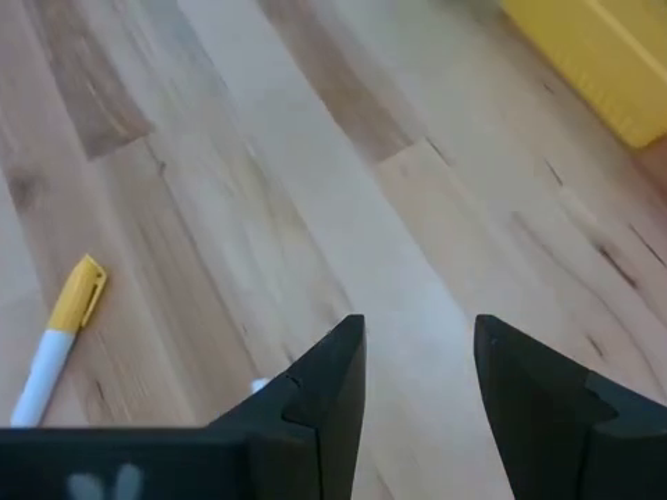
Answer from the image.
Using depth, how far is the spot at <163, 390> from the yellow-capped marker @ <59, 334>? Measure in mm. Reply in plain English.
=> It's about 55 millimetres.
Checking: how far is the yellow-capped marker @ <59, 334> from my camera right now? Measure in mm. Reply in plain English.
=> Its depth is about 219 millimetres.
Determine whether the spot at <86, 199> is positioned at a distance of less than 540 millimetres from the camera. (Y/N)
=> Y.
How far does the spot at <100, 129> lie from the point of view of this shot? Measure in mm. Reply in plain English.
=> That's 273 millimetres.
